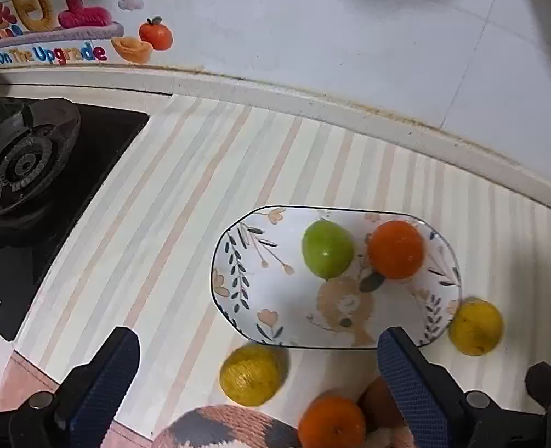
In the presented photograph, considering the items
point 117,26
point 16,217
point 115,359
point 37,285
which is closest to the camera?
point 115,359

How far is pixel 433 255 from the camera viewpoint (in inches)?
14.58

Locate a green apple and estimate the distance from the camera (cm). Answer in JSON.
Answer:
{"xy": [327, 249], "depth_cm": 33.4}

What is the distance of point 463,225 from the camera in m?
0.412

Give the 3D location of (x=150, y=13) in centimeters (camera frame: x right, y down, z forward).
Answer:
(-18.3, -32.0, 41.0)

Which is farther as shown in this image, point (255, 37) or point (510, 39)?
point (255, 37)

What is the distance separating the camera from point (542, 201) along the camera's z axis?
17.03 inches

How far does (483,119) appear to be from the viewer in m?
0.390

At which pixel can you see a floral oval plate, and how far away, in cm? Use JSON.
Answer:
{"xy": [244, 303], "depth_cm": 34.7}

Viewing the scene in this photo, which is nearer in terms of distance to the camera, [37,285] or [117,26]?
[37,285]

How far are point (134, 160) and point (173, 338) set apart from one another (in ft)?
0.882

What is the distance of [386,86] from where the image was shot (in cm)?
41.5

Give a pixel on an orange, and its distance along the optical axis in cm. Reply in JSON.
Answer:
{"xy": [396, 249], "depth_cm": 33.4}

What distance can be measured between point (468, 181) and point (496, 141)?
0.255 feet

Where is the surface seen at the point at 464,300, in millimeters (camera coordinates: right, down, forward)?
(234, 91, 360)

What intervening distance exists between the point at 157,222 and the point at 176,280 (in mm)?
86

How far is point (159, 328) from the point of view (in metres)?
0.342

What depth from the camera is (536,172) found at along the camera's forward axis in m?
0.410

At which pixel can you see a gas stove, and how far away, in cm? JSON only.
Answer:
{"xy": [19, 171], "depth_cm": 43.1}

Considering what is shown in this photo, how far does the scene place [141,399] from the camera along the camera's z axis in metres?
0.300

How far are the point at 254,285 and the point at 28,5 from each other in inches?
26.13
